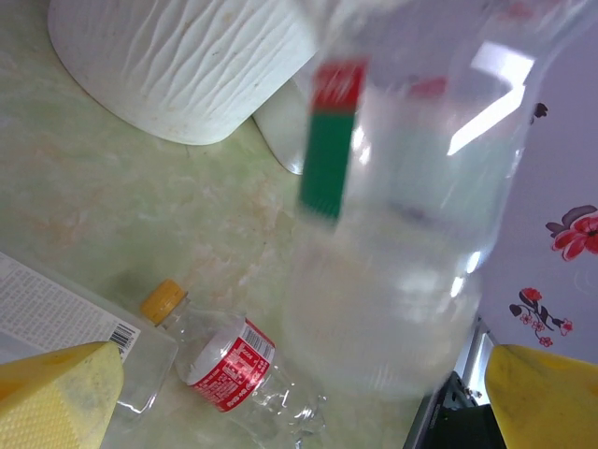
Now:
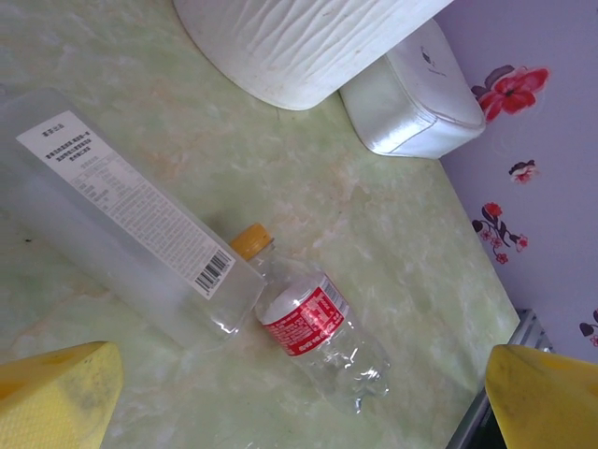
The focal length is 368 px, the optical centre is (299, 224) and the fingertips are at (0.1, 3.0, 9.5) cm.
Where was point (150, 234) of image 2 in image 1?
[31, 326]
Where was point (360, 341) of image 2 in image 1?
[289, 384]
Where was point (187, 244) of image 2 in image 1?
[79, 327]
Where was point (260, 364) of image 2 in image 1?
[190, 426]
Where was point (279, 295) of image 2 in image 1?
[206, 345]
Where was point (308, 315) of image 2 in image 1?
[231, 369]
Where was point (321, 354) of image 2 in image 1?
[253, 405]
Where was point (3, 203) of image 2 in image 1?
out of view
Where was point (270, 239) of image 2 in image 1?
[184, 294]
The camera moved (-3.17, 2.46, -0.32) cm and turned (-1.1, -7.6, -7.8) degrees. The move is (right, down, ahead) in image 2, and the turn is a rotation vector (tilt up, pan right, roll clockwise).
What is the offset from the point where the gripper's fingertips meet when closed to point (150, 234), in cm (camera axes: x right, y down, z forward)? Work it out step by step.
Match in image 1: (31, 326)
Lens distortion: small
Corrected for the turn = (31, 326) rotated by (1.1, 7.6, 7.8) degrees = (91, 280)
Disparity in x = 91 - 150 = -59 px
Pixels from centre = 91 - 299 = -208 px
Depth = (focal length * move right - pixels from centre * move ahead) / disparity = (368 * (-3.17) - (-208) * (-0.32)) / (-59) = (-1166.56 - 66.56) / (-59) = -1233.12 / (-59) = 20.9 cm
Right of the camera = (x - centre x) * depth / focal length = (150 - 299) * 20.9 / 368 = -8.5 cm
Down from the camera = (y - centre y) * depth / focal length = (234 - 224) * 20.9 / 368 = 0.6 cm
Offset = (right, down, depth) - fingertips = (-8.5, 0.6, 20.9) - (0.1, 3.0, 9.5) = (-8.6, -2.4, 11.4) cm
Between the fingers? no
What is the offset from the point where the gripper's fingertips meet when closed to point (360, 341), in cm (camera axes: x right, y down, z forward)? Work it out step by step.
Match in image 1: (289, 384)
Lens distortion: small
Corrected for the turn = (289, 384) rotated by (1.1, 7.6, 7.8) degrees = (317, 376)
Disparity in x = 317 - 360 = -43 px
Pixels from centre = 317 - 299 = 18 px
Depth = (focal length * move right - pixels from centre * move ahead) / disparity = (368 * (-3.17) - 18 * (-0.32)) / (-43) = (-1166.56 - (-5.76)) / (-43) = -1160.8 / (-43) = 27.0 cm
Right of the camera = (x - centre x) * depth / focal length = (360 - 299) * 27.0 / 368 = 4.5 cm
Down from the camera = (y - centre y) * depth / focal length = (341 - 224) * 27.0 / 368 = 8.6 cm
Offset = (right, down, depth) - fingertips = (4.5, 8.6, 27.0) - (0.1, 3.0, 9.5) = (4.4, 5.6, 17.5) cm
Between the fingers? no
